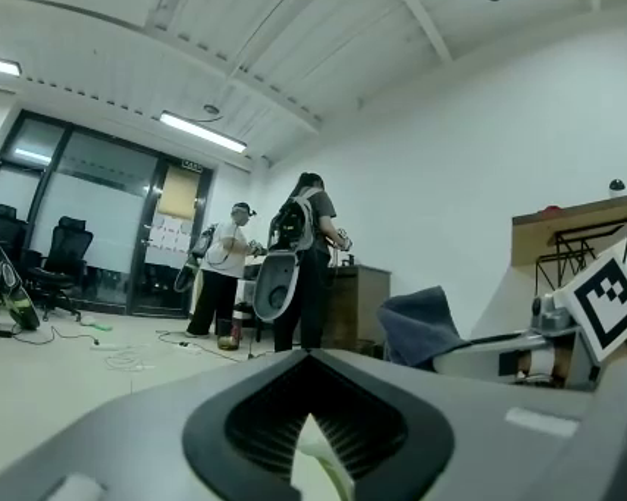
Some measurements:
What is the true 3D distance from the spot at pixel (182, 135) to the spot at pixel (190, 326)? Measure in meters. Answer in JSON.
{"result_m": 2.83}
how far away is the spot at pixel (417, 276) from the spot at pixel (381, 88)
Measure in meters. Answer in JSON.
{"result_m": 2.22}
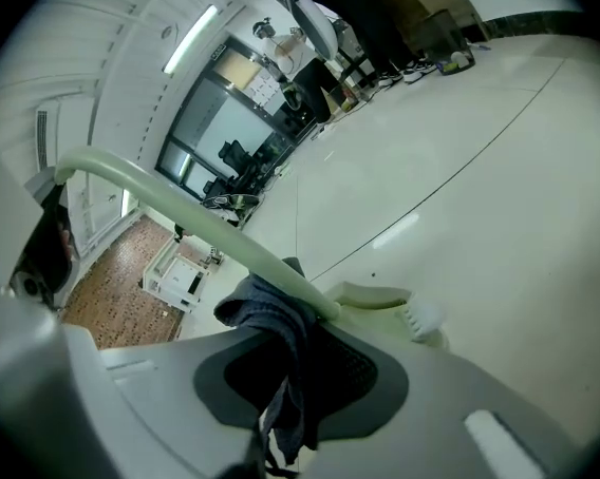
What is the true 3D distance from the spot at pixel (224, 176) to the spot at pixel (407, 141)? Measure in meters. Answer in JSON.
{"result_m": 3.83}
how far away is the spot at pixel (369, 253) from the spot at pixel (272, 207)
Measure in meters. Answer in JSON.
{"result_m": 1.00}
